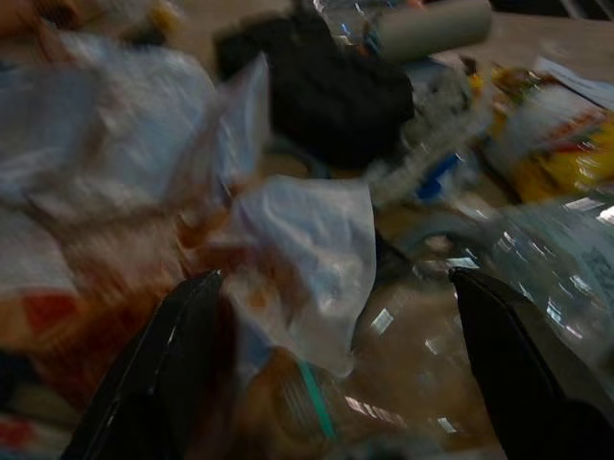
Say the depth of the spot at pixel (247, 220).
12.3 centimetres
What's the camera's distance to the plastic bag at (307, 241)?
11.4 centimetres
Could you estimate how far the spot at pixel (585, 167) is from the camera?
20.2 centimetres
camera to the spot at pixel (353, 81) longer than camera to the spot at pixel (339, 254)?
yes
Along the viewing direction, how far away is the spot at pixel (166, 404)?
6.9 centimetres
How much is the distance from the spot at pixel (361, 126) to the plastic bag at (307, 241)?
11.4 centimetres
